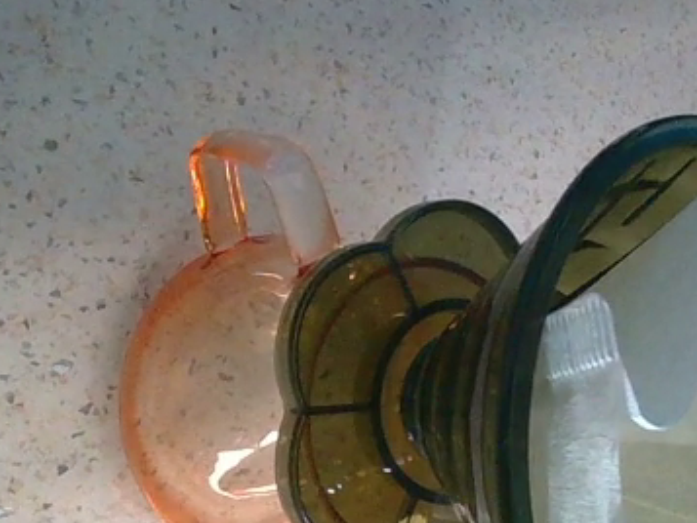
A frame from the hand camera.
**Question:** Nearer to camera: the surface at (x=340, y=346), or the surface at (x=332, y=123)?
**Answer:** The surface at (x=340, y=346).

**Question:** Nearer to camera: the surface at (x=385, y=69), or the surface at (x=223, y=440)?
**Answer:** The surface at (x=223, y=440).

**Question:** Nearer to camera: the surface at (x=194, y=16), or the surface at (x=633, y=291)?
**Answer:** The surface at (x=633, y=291).

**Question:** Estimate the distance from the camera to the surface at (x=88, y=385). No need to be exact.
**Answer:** About 228 mm from the camera.

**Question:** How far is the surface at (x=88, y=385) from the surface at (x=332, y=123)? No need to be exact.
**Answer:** approx 124 mm

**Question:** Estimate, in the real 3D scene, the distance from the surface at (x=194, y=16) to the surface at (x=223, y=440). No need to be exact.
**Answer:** Just about 136 mm.

